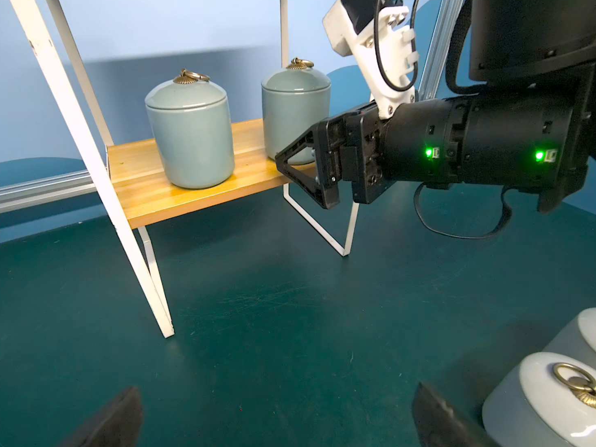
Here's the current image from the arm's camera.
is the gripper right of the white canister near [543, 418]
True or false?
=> False
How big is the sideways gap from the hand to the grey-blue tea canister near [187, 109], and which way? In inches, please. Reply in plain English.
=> The left-right offset of the grey-blue tea canister near [187, 109] with respect to the end effector is 2.9 in left.
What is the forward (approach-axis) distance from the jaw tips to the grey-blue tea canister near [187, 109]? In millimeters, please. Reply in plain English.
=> The axial distance from the jaws to the grey-blue tea canister near [187, 109] is 187 mm.
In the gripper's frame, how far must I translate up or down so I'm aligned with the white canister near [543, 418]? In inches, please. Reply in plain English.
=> The gripper's vertical error to the white canister near [543, 418], expressed in its own frame, is 4.2 in down.
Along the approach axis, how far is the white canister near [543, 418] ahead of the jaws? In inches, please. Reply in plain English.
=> To be level with the white canister near [543, 418], the gripper must still advance 2.1 in.
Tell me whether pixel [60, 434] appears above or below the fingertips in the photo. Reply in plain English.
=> Pixel [60, 434] appears below the fingertips in the photo.
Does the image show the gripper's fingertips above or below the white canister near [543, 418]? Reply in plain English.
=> The gripper's fingertips appear above the white canister near [543, 418] in the image.
